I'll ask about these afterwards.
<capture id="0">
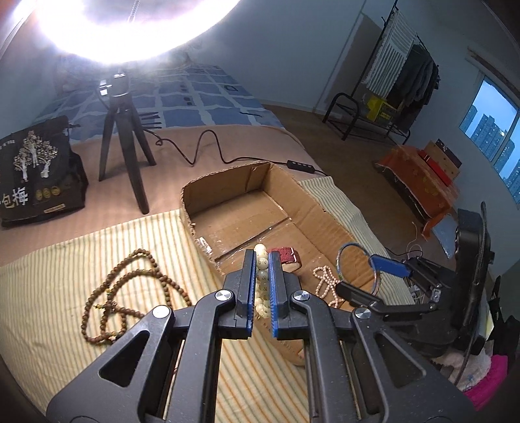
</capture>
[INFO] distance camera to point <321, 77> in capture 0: 1623 millimetres.
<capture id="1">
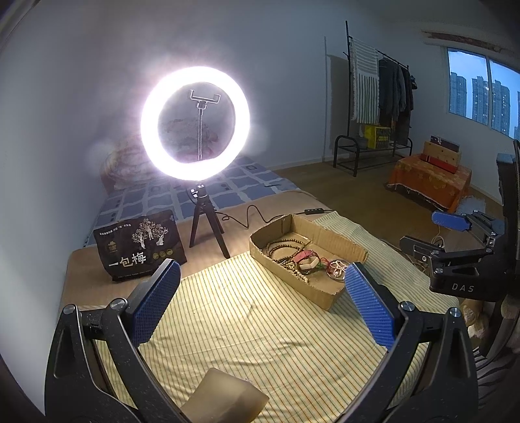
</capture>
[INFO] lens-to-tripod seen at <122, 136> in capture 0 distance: 207 millimetres.
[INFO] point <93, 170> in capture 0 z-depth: 283 millimetres.
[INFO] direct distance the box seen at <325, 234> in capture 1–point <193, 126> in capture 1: 992 millimetres.
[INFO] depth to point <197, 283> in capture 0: 222 millimetres.
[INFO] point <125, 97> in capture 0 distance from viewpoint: 183 millimetres.
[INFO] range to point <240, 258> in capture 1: 511 millimetres.
